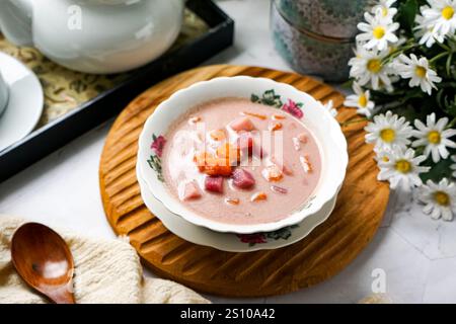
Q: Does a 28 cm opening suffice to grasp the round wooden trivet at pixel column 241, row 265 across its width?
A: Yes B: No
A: A
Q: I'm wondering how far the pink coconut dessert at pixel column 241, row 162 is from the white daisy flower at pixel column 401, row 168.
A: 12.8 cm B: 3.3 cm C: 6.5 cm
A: A
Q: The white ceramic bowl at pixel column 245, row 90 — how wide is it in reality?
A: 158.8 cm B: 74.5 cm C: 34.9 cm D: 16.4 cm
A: D
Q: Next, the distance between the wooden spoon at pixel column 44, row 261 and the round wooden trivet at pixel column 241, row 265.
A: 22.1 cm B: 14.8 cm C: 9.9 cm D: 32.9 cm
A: B
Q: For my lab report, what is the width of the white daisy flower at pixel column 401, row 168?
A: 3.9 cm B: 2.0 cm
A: A
